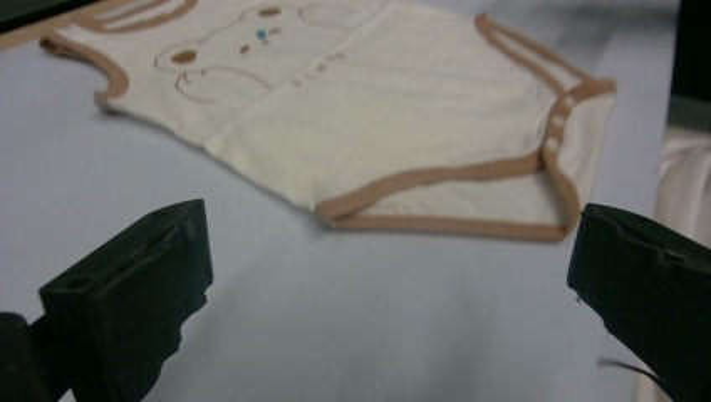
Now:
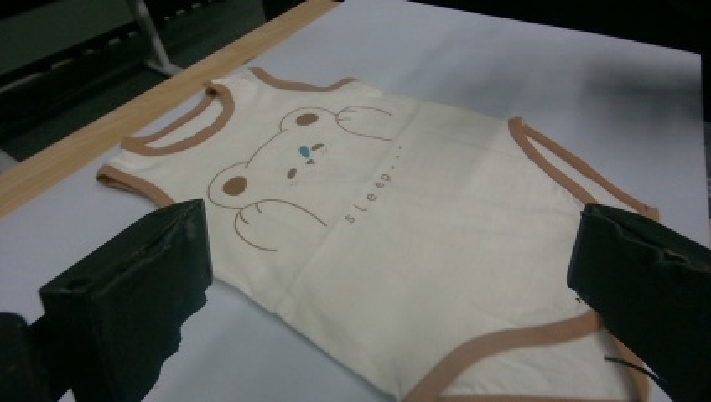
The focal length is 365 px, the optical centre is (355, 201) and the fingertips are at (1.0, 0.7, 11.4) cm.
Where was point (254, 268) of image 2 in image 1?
[188, 114]
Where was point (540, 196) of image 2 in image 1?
[497, 72]
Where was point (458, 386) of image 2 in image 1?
[380, 207]
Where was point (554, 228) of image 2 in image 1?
[506, 95]
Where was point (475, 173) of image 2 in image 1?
[433, 54]
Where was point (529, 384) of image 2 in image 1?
[456, 209]
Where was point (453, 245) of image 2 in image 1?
[398, 103]
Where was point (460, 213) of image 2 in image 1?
[411, 81]
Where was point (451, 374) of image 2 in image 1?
[375, 196]
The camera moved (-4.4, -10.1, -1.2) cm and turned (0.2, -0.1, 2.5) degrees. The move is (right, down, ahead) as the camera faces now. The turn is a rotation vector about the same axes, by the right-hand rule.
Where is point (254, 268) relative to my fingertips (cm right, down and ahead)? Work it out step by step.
In image 1: (188, 114)
Lens distortion: small
With the camera's turn undone = (188, 114) rotated by (-0.2, 0.1, -2.5) degrees = (185, 123)
Disparity in y = 123 - 268 = -145 px
Pixels from centre = 123 - 201 = -78 px
Depth = (focal length * move down - pixels from centre * move ahead) / disparity = (365 * (-10.1) - (-78) * (-1.2)) / (-145) = (-3686.5 - 93.6) / (-145) = -3780.1 / (-145) = 26.1 cm
Right of the camera = (x - centre x) * depth / focal length = (254 - 355) * 26.1 / 365 = -7.2 cm
Down from the camera = (y - centre y) * depth / focal length = (268 - 201) * 26.1 / 365 = 4.8 cm
From the fingertips = (right, down, depth) - fingertips = (-7.2, 4.8, 26.1) - (1.0, 0.7, 11.4) = (-8.2, 4.1, 14.7) cm
Between the fingers? no
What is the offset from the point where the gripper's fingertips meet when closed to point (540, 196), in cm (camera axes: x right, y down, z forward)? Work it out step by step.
In image 1: (497, 72)
Lens distortion: small
With the camera's turn undone = (497, 72) rotated by (-0.2, 0.1, -2.5) degrees = (492, 67)
Disparity in y = 67 - 196 = -129 px
Pixels from centre = 67 - 201 = -134 px
Depth = (focal length * move down - pixels from centre * move ahead) / disparity = (365 * (-10.1) - (-134) * (-1.2)) / (-129) = (-3686.5 - 160.8) / (-129) = -3847.3 / (-129) = 29.8 cm
Right of the camera = (x - centre x) * depth / focal length = (540 - 355) * 29.8 / 365 = 15.1 cm
Down from the camera = (y - centre y) * depth / focal length = (196 - 201) * 29.8 / 365 = -0.4 cm
From the fingertips = (right, down, depth) - fingertips = (15.1, -0.4, 29.8) - (1.0, 0.7, 11.4) = (14.1, -1.1, 18.4) cm
Between the fingers? no
